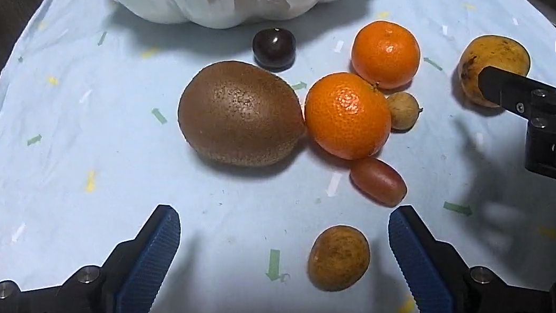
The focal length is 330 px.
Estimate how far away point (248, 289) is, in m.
0.132
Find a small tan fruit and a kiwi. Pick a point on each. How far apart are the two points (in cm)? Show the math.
Small tan fruit: pixel (403, 105), depth ≈ 17.3 cm
Kiwi: pixel (238, 113), depth ≈ 14.1 cm
Gap in the image plane ≈ 8.6 cm
Depth gap = 17.3 - 14.1 = 3.2 cm
Straight-line distance = √(gap in the image plane² + depth gap²) = √(8.6² + 3.2²) = 9.2 cm
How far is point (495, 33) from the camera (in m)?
0.238
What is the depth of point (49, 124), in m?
0.193
